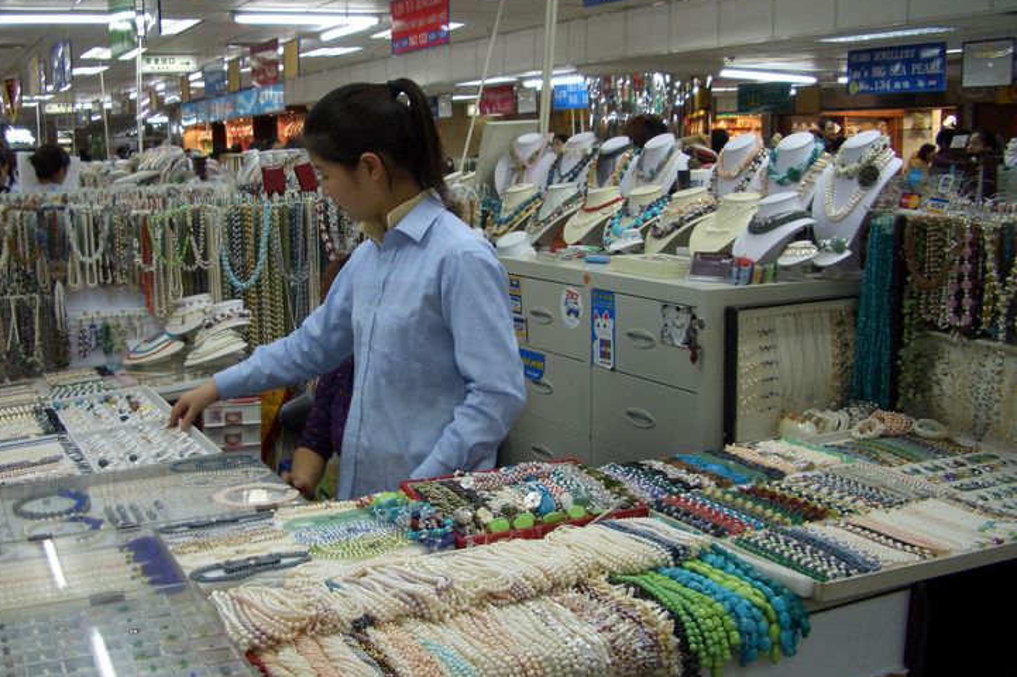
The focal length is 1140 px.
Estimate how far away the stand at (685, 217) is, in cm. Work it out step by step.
Edge pixels: (705, 188), (649, 254)
Physical span ≈ 24.6 cm
Apparent span = √((705 - 649)² + (254 - 188)²) = 87 px
Depth = focal length × physical span / apparent span = 1140 × 24.6 / 87 = 322.3 cm
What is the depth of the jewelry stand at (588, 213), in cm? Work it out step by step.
Edge pixels: (610, 186), (574, 246)
Physical span ≈ 19.6 cm
Apparent span = √((610 - 574)² + (246 - 186)²) = 70 px
Depth = focal length × physical span / apparent span = 1140 × 19.6 / 70 = 319.2 cm
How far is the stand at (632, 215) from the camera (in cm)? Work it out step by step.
Edge pixels: (653, 184), (612, 254)
Physical span ≈ 24.1 cm
Apparent span = √((653 - 612)² + (254 - 184)²) = 81 px
Depth = focal length × physical span / apparent span = 1140 × 24.1 / 81 = 339.2 cm
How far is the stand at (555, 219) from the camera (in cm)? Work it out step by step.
Edge pixels: (574, 182), (534, 246)
Physical span ≈ 21.8 cm
Apparent span = √((574 - 534)² + (246 - 182)²) = 75 px
Depth = focal length × physical span / apparent span = 1140 × 21.8 / 75 = 331.4 cm
